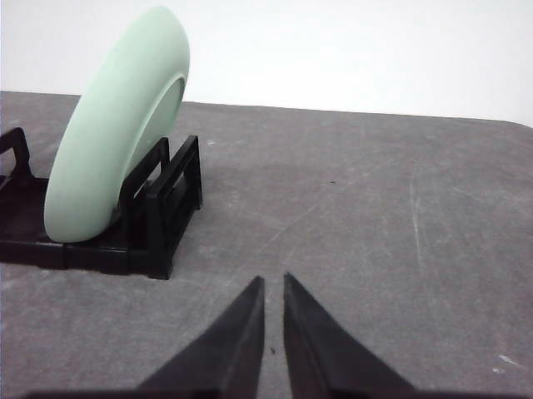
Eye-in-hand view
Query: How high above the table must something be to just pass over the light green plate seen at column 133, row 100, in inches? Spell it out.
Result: seven inches
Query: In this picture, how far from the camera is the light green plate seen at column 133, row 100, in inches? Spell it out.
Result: nine inches
